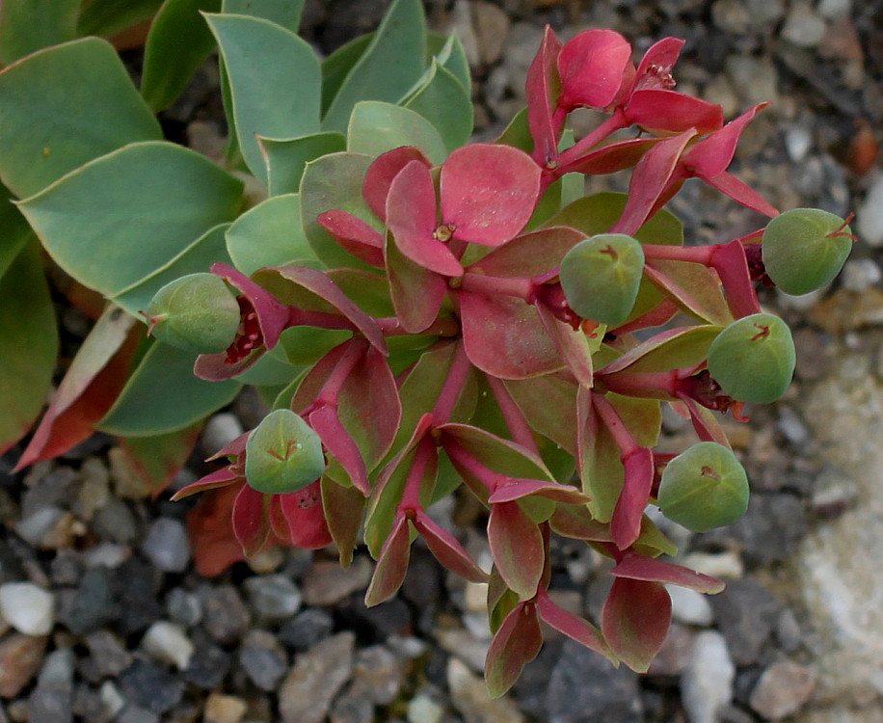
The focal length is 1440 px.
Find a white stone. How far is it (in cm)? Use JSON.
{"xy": [168, 644], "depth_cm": 18.5}
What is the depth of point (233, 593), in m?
0.191
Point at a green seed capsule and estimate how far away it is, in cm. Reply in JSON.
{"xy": [195, 314], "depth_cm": 11.2}
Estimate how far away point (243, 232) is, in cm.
14.0
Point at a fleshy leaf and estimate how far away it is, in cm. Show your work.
Location: (125, 199)
Edges: (42, 241), (239, 181)
Apparent span = √((239 − 42)² + (241 − 181)²) = 206 px
Actual span ≈ 2.2 cm
Depth = focal length × actual span ÷ apparent span = 1440 × 2.2 ÷ 206 = 15.4 cm
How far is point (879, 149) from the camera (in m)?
0.236
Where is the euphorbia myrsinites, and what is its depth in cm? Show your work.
Location: (520, 352)
Edges: (245, 549), (761, 106)
Apparent span = √((761 − 245)² + (549 − 106)²) = 680 px
Actual span ≈ 6.0 cm
Depth = focal length × actual span ÷ apparent span = 1440 × 6.0 ÷ 680 = 12.7 cm
